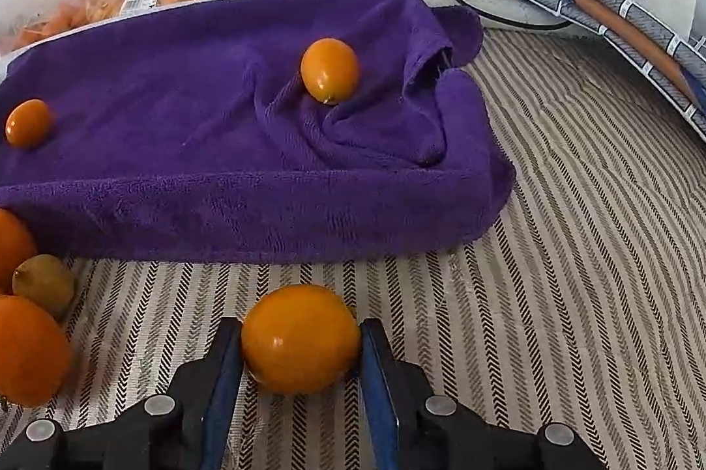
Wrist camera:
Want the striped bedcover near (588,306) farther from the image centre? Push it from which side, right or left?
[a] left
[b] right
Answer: a
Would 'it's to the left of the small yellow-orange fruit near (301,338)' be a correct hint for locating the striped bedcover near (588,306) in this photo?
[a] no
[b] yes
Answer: a
